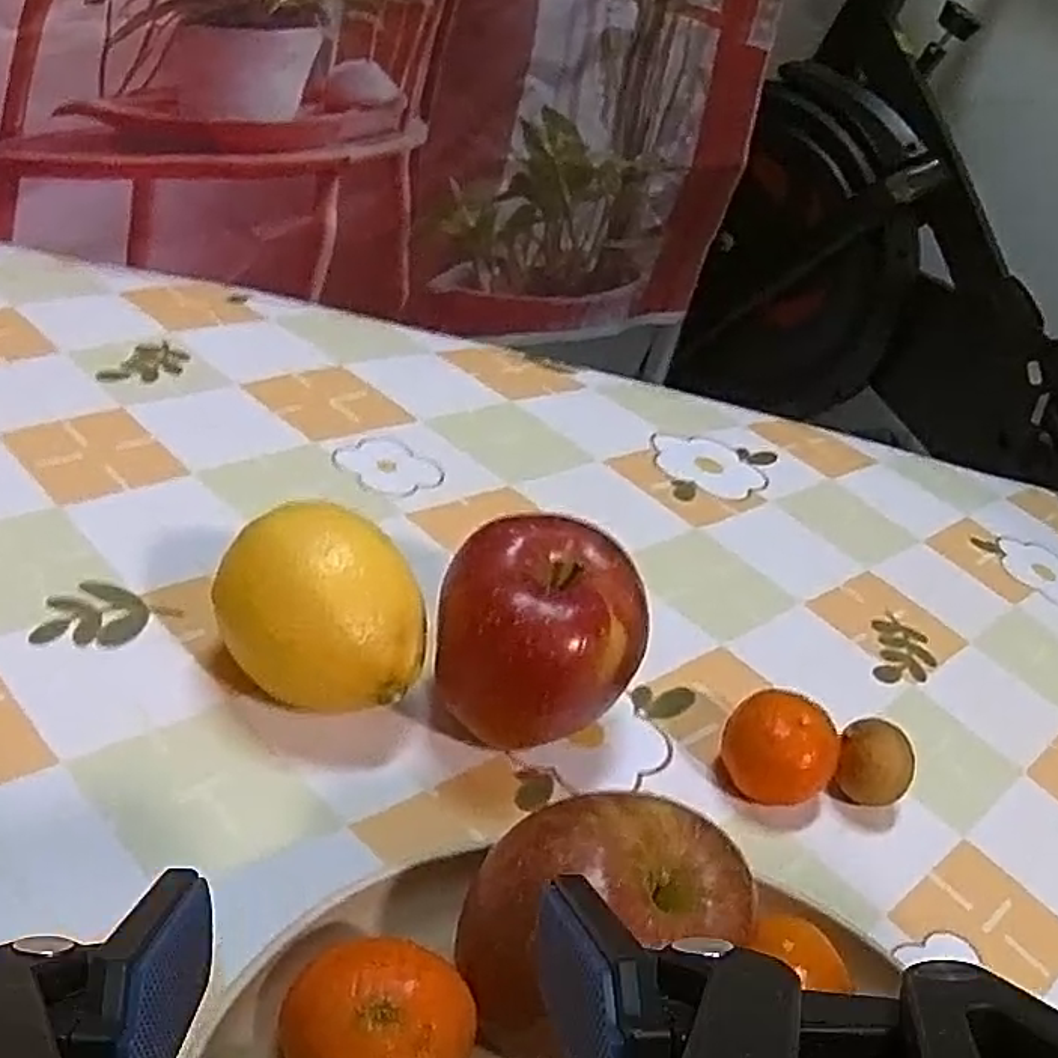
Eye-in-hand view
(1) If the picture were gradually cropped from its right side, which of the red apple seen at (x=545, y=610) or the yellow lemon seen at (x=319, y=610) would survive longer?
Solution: the yellow lemon
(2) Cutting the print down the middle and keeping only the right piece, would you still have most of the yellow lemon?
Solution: no
